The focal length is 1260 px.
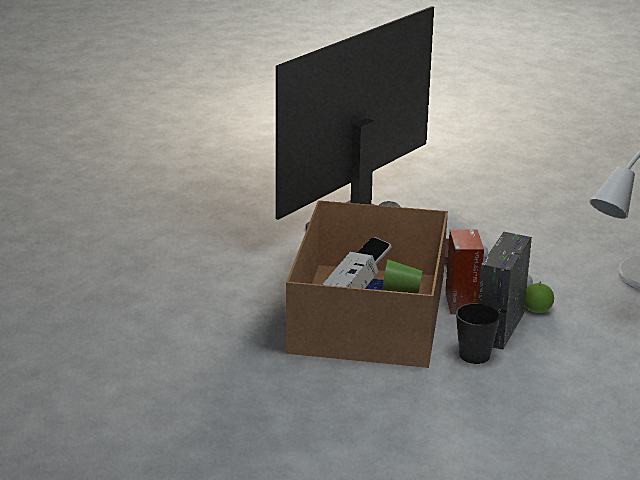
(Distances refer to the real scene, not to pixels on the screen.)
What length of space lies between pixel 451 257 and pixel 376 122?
50.3cm

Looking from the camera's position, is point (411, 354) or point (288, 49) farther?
point (288, 49)

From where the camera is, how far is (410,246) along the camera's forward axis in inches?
115.12

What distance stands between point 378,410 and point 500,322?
14.05 inches

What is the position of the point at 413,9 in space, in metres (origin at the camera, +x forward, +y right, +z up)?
(4.869, 0.361, 0.890)

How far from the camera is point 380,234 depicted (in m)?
2.923

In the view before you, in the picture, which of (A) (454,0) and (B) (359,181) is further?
(A) (454,0)

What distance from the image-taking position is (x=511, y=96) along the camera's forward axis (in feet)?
13.219

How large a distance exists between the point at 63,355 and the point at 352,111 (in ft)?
3.010

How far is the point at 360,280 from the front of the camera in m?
2.654

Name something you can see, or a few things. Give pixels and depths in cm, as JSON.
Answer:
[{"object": "cup", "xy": [401, 278], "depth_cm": 268.2}]

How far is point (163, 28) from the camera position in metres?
4.610

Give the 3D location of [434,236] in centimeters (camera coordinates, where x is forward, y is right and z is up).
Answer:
(290.3, 26.4, 0.8)

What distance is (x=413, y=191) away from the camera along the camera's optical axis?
3372 millimetres

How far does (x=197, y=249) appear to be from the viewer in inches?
120.26

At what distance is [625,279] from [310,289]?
81.4cm

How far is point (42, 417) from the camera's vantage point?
2423 millimetres

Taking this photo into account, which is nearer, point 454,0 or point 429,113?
point 429,113
